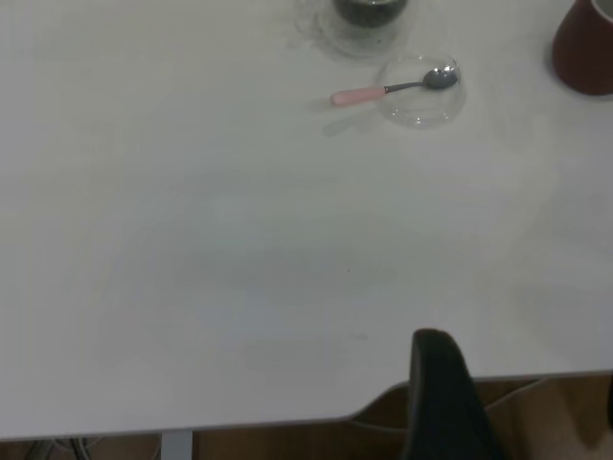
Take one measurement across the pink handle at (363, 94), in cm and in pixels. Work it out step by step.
Physical size ≈ 5.3 cm
Edge pixels: (330, 100), (384, 91)
Size in the image = sqrt((384 - 330)^2 + (100 - 91)^2) = 55 px
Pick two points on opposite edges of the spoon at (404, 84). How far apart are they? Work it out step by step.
Physical size ≈ 12.4 cm
Edge pixels: (331, 97), (456, 76)
Size in the image = sqrt((456 - 331)^2 + (97 - 76)^2) = 127 px
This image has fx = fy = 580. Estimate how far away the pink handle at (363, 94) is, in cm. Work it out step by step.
Depth = focal length * physical size / size in the image = 580 * 5.3 / 55 = 55.9 cm
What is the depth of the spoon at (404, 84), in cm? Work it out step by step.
Depth = focal length * physical size / size in the image = 580 * 12.4 / 127 = 56.6 cm
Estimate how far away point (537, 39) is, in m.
0.597
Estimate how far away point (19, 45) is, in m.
0.597
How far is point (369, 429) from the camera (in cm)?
114.4
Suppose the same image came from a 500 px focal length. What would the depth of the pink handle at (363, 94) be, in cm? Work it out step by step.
Depth = focal length * physical size / size in the image = 500 * 5.3 / 55 = 48.2 cm
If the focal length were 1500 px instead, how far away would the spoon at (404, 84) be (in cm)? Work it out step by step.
Depth = focal length * physical size / size in the image = 1500 * 12.4 / 127 = 146.5 cm
